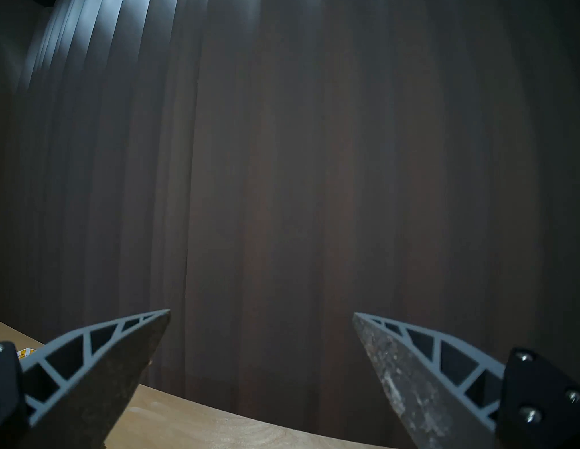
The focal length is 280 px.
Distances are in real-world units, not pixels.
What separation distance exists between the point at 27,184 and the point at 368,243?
1.816 meters

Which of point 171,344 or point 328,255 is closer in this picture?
point 328,255

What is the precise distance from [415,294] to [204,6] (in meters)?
1.288

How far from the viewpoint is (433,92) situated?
0.713 m

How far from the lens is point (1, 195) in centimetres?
141.1

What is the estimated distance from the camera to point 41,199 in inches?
48.68

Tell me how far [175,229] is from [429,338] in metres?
0.968

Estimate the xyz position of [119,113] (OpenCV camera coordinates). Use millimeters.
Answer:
(-726, -486, 1083)

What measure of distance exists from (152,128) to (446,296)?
112.4 cm

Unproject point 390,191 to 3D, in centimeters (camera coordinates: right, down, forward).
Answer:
(26.0, -8.6, 73.0)

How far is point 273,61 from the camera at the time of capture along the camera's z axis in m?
0.875

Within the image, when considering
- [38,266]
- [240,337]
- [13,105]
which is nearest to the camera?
[240,337]

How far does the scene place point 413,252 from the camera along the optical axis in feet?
2.301

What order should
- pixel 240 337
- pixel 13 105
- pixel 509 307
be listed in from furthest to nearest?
1. pixel 13 105
2. pixel 240 337
3. pixel 509 307

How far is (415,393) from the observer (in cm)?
7.3

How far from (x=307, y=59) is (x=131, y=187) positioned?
78.7 centimetres

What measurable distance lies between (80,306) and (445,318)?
4.517 feet

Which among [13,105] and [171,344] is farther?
[13,105]

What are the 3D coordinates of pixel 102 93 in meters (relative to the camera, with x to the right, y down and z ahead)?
(-0.852, -0.615, 1.130)

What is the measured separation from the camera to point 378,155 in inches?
29.36

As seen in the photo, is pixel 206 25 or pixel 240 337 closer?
pixel 240 337

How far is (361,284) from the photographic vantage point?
73.7 centimetres

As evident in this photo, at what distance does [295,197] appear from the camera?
0.816 meters
